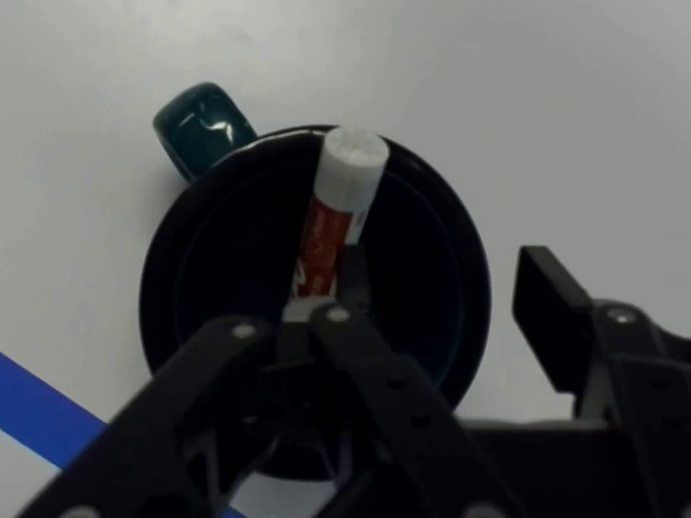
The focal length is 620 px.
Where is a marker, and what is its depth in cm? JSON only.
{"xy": [354, 152], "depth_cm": 17.0}
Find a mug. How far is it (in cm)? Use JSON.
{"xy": [226, 239], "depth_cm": 18.5}
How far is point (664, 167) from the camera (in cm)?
30.6
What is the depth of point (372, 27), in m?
0.288
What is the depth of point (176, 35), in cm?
27.3
